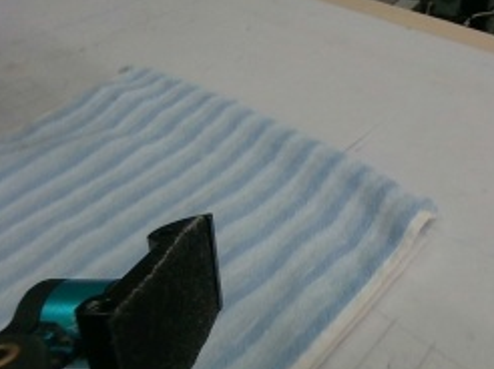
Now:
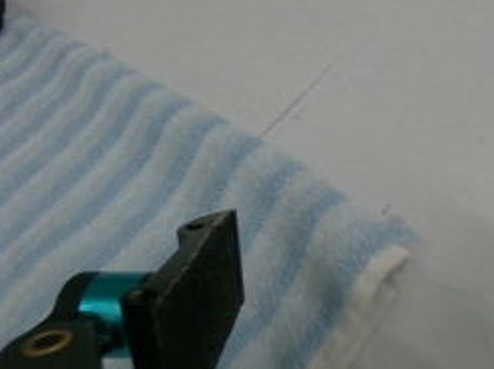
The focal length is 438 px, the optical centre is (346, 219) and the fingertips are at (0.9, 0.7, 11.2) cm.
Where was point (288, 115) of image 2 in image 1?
[352, 148]
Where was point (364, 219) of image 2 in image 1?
[410, 195]
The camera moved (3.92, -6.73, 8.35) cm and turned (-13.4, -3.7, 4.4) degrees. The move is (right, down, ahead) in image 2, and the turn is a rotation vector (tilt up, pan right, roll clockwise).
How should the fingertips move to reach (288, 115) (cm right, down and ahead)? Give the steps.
In image 1: (352, 148)
Lens distortion: small
Without the rotation = (352, 148) rotated by (13.4, 3.7, -4.4) degrees = (372, 35)
Disparity in x = 372 − 288 = 84 px
Pixels from centre = 372 − 346 = 26 px
Depth = (focal length × move right − pixels from centre × move ahead) / disparity = (438 × 3.92 − 26 × 8.35) / 84 = (1716.96 − 217.1) / 84 = 1499.86 / 84 = 17.9 cm
Right of the camera = (x − centre x) × depth / focal length = (288 − 346) × 17.9 / 438 = -2.4 cm
Down from the camera = (y − centre y) × depth / focal length = (115 − 219) × 17.9 / 438 = -4.3 cm
Offset = (right, down, depth) − fingertips = (-2.4, -4.3, 17.9) − (0.9, 0.7, 11.2) = (-3.3, -5.0, 6.7) cm
Between the fingers? no
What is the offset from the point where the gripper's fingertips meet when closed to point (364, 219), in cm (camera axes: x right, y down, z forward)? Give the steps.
In image 1: (410, 195)
Lens distortion: small
Without the rotation = (410, 195) rotated by (13.4, 3.7, -4.4) degrees = (436, 82)
Disparity in y = 82 − 219 = -137 px
Pixels from centre = 82 − 219 = -137 px
Depth = (focal length × move down − pixels from centre × move ahead) / disparity = (438 × (-6.73) − (-137) × 8.35) / (-137) = (-2947.74 − (-1143.95)) / (-137) = -1803.79 / (-137) = 13.2 cm
Right of the camera = (x − centre x) × depth / focal length = (364 − 346) × 13.2 / 438 = 0.5 cm
Down from the camera = (y − centre y) × depth / focal length = (219 − 219) × 13.2 / 438 = 0.0 cm
Offset = (right, down, depth) − fingertips = (0.5, 0.0, 13.2) − (0.9, 0.7, 11.2) = (-0.4, -0.7, 2.0) cm
Between the fingers? no
